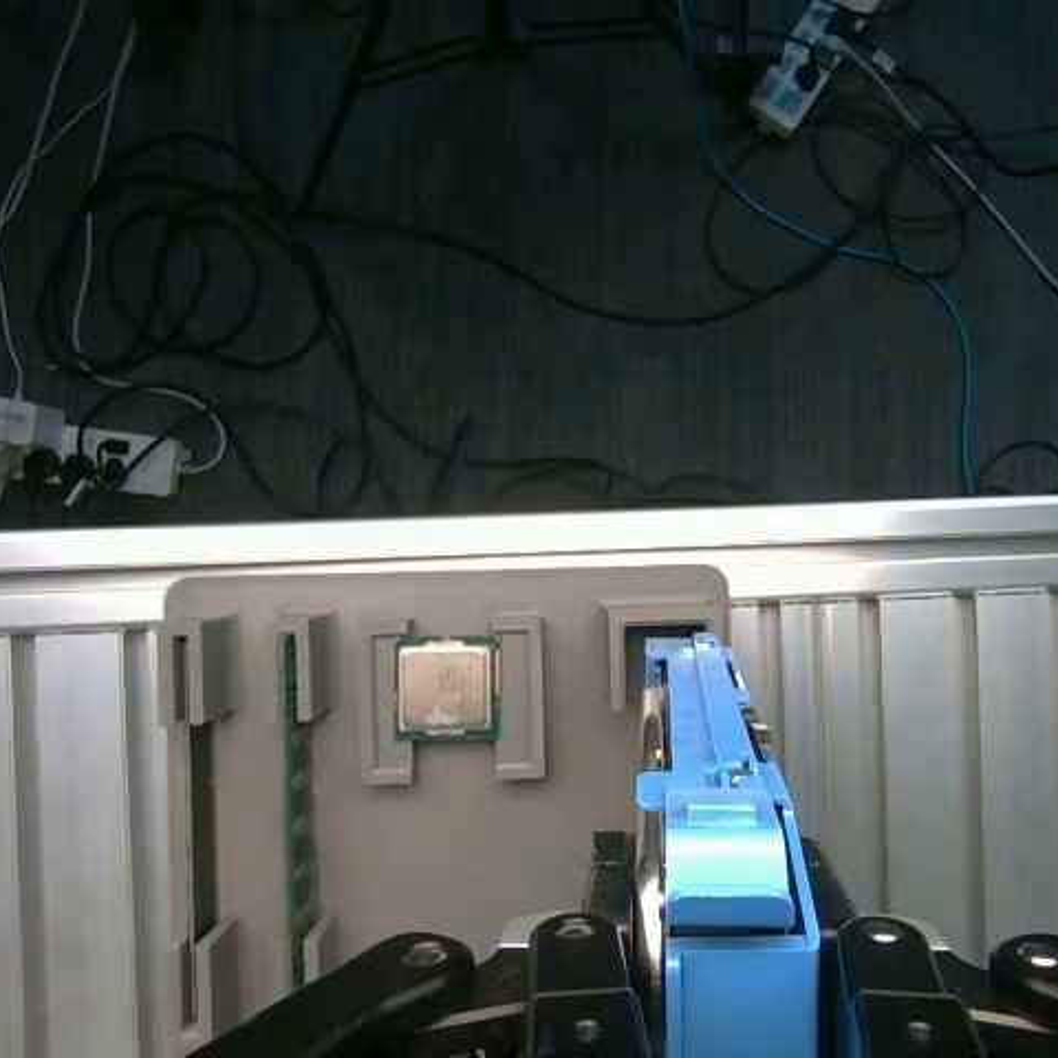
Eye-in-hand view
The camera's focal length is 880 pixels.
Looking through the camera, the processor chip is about 31 centimetres away.
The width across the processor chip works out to 3 centimetres.
